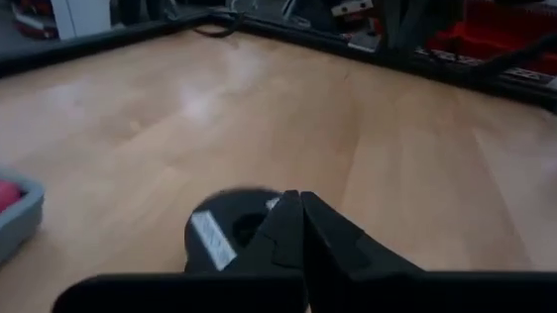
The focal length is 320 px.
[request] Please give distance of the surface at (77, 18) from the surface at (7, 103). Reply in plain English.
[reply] roughly 2.673 m
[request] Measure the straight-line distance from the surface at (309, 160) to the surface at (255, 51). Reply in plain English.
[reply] 0.322 m or so.
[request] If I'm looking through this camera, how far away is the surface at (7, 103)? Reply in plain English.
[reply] It's roughly 0.275 m from the lens.
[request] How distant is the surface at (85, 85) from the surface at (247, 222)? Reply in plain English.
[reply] Around 0.271 m, point to point.
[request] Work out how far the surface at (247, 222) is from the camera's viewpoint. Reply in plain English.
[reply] Looks like 0.161 m.
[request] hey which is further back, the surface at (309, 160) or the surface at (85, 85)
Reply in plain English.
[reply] It's the surface at (85, 85).
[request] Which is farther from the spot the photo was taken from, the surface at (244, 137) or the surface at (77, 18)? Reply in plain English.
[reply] The surface at (77, 18), by depth.
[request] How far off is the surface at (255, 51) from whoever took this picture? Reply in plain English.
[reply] 0.538 m from the camera.
